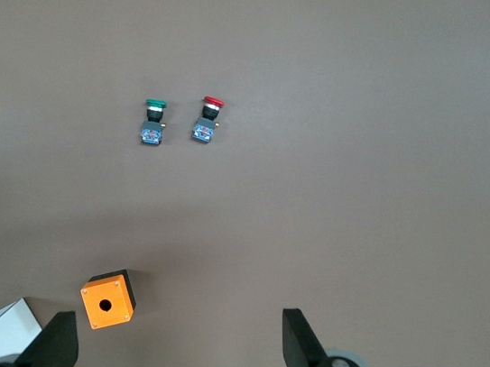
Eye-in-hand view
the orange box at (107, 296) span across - 3 in
